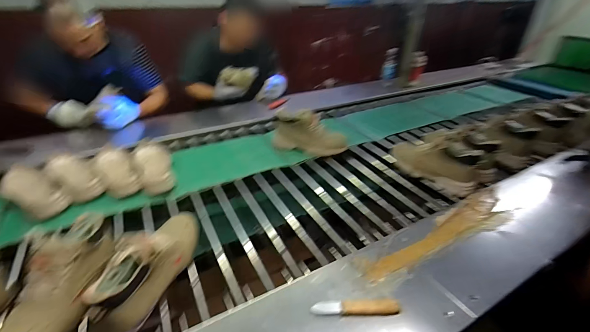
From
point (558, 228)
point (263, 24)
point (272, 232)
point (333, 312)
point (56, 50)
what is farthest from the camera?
point (263, 24)

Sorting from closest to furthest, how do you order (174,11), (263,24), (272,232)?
(272,232) → (174,11) → (263,24)

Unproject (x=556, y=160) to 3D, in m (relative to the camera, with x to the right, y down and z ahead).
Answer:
(0.893, -0.019, 1.015)

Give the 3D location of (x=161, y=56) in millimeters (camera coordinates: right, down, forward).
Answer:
(-645, -529, 1443)

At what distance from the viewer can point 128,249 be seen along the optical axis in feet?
1.816

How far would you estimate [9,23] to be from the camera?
1006 millimetres

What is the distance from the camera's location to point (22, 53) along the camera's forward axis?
106.0 cm

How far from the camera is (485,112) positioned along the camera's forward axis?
136.5 cm

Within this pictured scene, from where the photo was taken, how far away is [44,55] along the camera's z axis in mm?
1104

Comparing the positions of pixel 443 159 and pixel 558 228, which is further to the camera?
pixel 558 228

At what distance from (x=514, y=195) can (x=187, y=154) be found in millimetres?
1311

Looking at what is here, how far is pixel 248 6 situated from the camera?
145.6cm

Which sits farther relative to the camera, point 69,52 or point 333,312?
point 69,52

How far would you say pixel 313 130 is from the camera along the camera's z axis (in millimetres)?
1060

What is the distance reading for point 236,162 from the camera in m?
1.063

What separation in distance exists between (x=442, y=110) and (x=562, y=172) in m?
0.602

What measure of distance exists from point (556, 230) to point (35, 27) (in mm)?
1958

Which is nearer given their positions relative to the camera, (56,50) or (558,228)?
(558,228)

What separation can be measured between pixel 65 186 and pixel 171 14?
92.4 centimetres

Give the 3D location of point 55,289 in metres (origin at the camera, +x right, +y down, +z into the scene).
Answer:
(-0.426, 0.220, 0.529)

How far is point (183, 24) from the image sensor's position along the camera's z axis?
1414mm

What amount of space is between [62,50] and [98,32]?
0.147m

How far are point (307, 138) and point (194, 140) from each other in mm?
468
